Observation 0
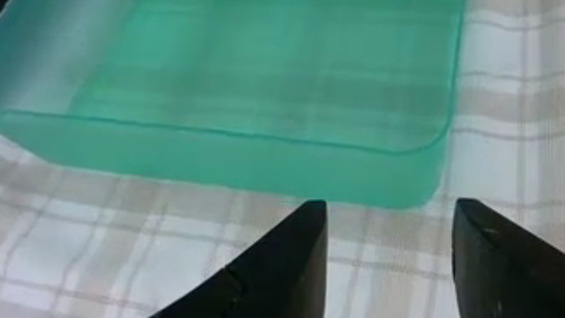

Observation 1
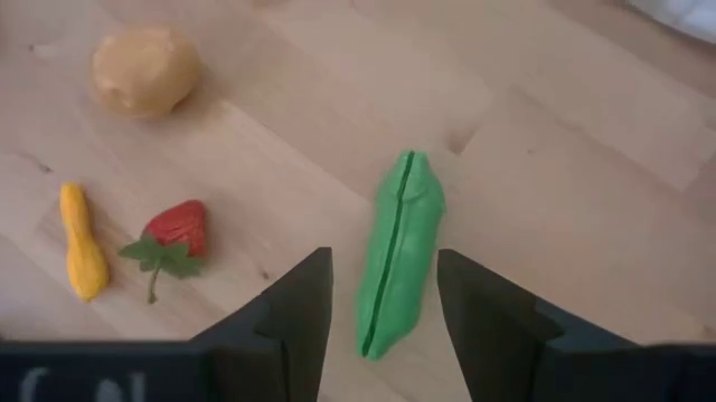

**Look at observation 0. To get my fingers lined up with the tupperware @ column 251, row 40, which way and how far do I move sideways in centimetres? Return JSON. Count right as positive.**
{"right_cm": -6.9}

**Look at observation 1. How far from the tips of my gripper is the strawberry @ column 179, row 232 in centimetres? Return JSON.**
{"estimate_cm": 12.7}

